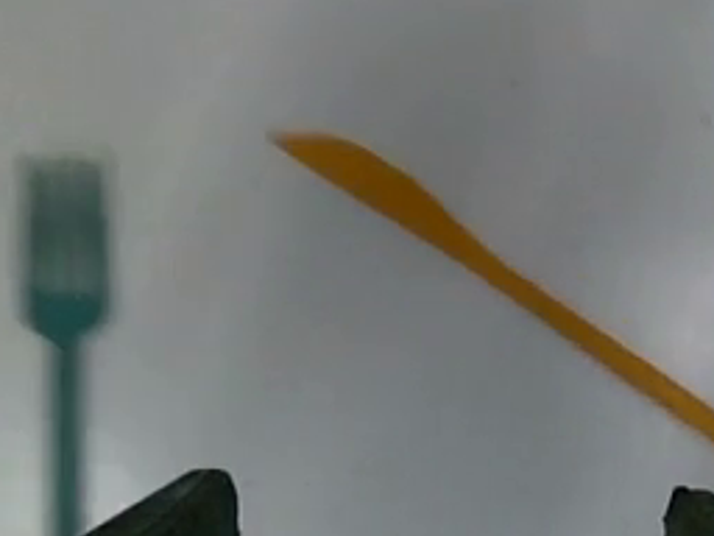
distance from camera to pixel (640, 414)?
326 millimetres.
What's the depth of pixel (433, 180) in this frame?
325 millimetres.
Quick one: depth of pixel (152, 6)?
319 millimetres.
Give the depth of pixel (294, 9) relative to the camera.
324 millimetres.
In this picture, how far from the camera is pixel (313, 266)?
317 millimetres.
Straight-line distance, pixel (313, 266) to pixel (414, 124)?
51 millimetres.
